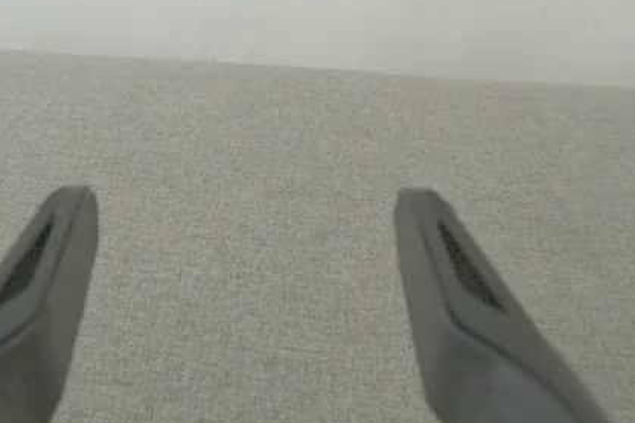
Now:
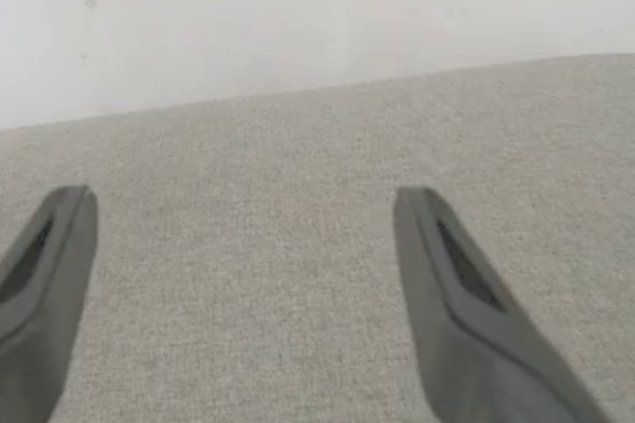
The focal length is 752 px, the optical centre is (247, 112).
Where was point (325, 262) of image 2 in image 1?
hidden
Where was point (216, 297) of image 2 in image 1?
[339, 305]
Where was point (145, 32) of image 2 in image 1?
out of view
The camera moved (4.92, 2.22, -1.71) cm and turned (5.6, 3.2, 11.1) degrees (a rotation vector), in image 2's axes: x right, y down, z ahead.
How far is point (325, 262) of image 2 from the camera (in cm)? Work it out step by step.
Match in image 1: hidden, so can't triangulate
Estimated depth ~ 32.1 cm
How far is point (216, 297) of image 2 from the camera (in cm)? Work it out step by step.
Match in image 1: (339, 305)
Lens distortion: small
Without the rotation = (339, 305) rotated by (-5.6, -3.2, -11.1) degrees = (342, 366)
Parallax in x = 342 - 216 = 126 px
Pixels from centre = 342 - 247 = 95 px
Depth = (focal length * move right - pixels from centre * move ahead) / parallax = (752 * 4.92 - 95 * (-1.71)) / 126 = (3699.84 - (-162.45)) / 126 = 3862.29 / 126 = 30.7 cm
